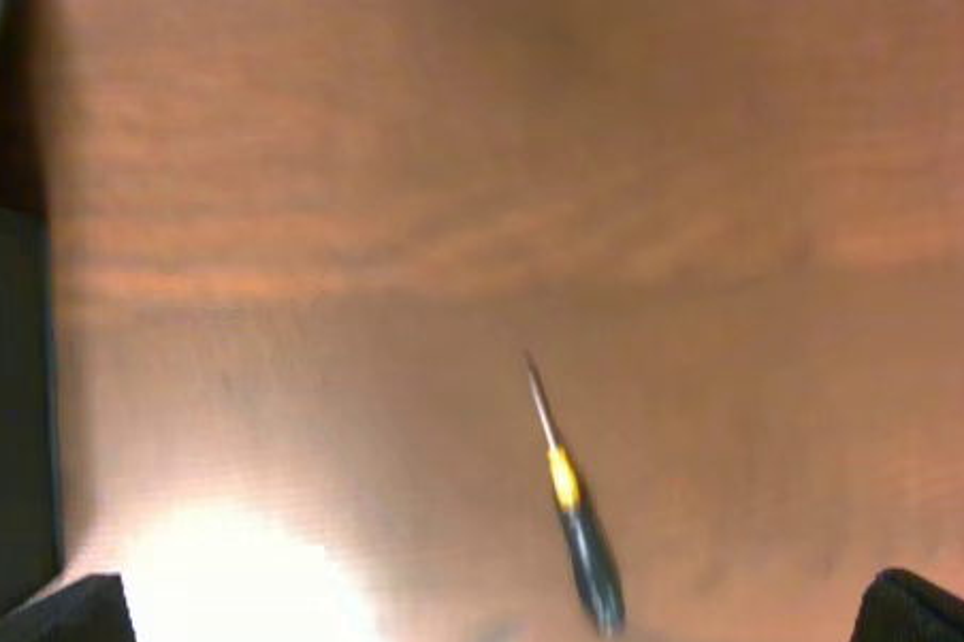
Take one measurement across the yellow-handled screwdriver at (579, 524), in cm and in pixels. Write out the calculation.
Physical size ≈ 16.0 cm
Endpoints: (528, 357), (613, 634)
Size in pixels = √((613 - 528)² + (634 - 357)²) = 290 px
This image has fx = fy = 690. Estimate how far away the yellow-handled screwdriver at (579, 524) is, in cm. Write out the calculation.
Distance from the camera = focal length · physical size / size in pixels = 690 · 16.0 / 290 = 38.1 cm
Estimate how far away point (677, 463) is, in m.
0.38
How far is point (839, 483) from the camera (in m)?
0.39
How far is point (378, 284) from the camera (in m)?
0.36
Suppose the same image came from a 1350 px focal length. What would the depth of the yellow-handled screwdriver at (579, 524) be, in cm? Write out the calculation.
Distance from the camera = focal length · physical size / size in pixels = 1350 · 16.0 / 290 = 74.5 cm
